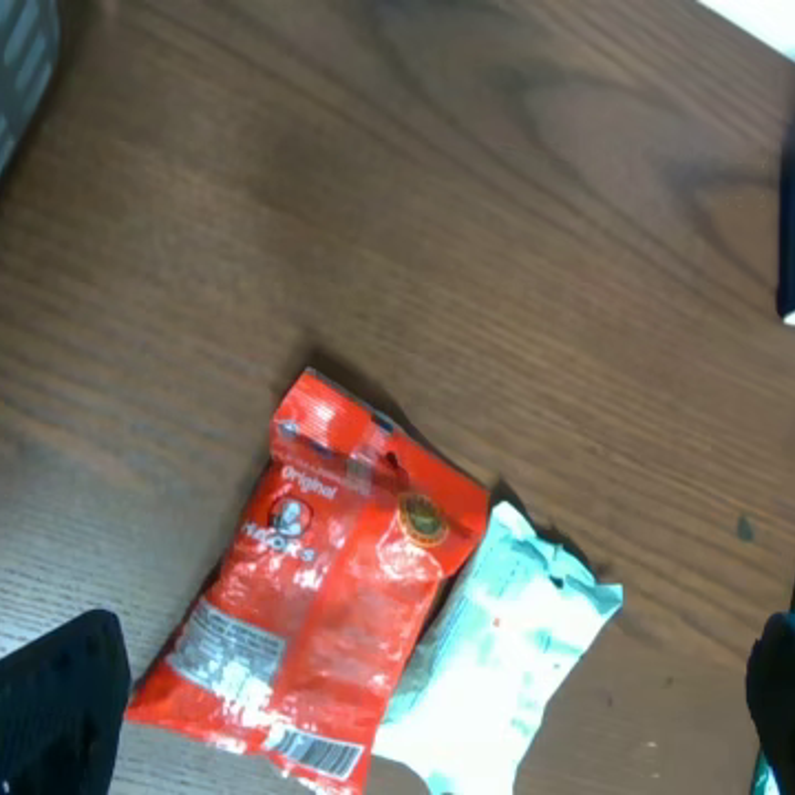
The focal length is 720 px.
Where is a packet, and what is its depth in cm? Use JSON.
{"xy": [274, 681], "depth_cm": 29.7}
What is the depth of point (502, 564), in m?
0.342
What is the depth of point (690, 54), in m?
0.405
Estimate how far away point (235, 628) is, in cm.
29.4
